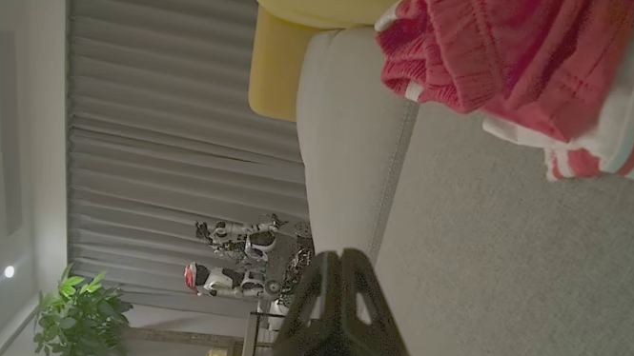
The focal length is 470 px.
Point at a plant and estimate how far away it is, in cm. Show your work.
Pixel: (82, 326)
Edge pixels: (43, 353), (120, 293)
Apparent size = √((120 − 43)² + (353 − 293)²) = 98 px
True size ≈ 70.8 cm
Depth = focal length × true size ÷ apparent size = 470 × 70.8 ÷ 98 = 339.6 cm
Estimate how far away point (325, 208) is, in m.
0.96
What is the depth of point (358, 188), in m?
0.74
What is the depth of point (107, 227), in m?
4.12
